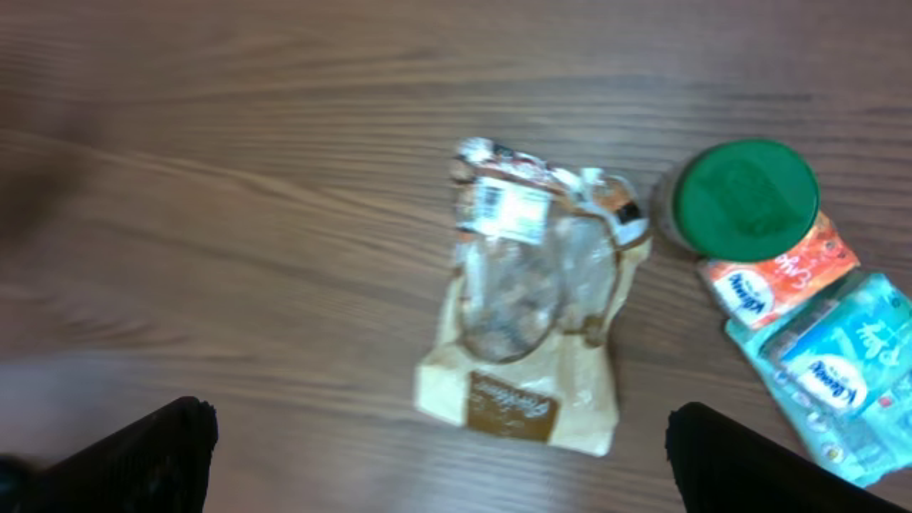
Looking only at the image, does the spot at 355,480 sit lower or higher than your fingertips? The spot at 355,480 is lower in the image.
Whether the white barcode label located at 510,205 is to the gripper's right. Yes
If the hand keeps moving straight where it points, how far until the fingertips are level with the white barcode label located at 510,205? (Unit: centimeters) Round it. Roughly 23 centimeters.
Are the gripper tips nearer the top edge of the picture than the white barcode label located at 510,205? No.
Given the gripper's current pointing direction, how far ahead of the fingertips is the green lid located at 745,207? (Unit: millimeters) The green lid located at 745,207: 157 millimeters.
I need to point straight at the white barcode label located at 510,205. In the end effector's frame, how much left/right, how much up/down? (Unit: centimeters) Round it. Shift 4 centimeters right and 3 centimeters down.
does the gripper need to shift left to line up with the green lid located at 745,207 No
